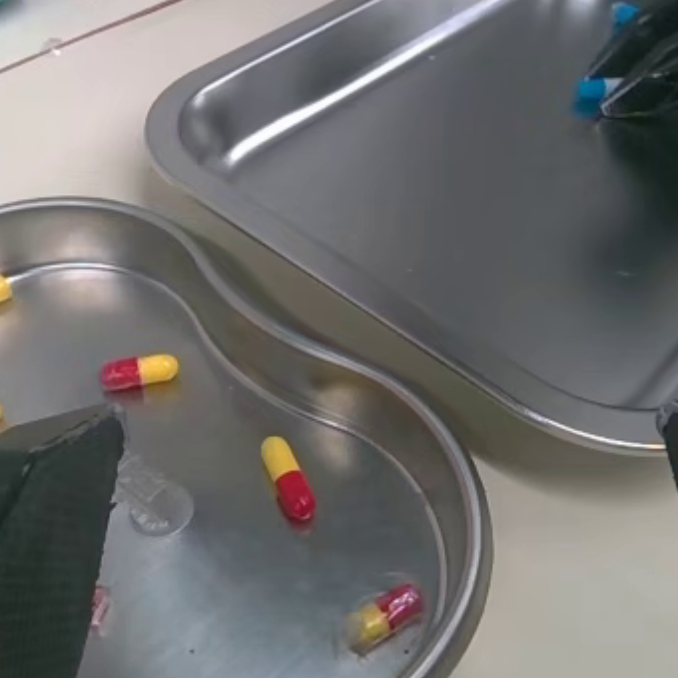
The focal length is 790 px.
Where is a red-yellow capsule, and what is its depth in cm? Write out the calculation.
Position in the image: (296, 497)
Edges: (271, 437), (305, 522)
Span in the image = sqrt((305 - 271)**2 + (522 - 437)**2) = 92 px
Actual span ~ 2.3 cm
Distance from the camera = focal length * actual span / span in the image = 790 * 2.3 / 92 = 19.7 cm
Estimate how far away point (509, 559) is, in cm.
17.7
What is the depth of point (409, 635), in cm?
16.7
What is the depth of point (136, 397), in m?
0.210
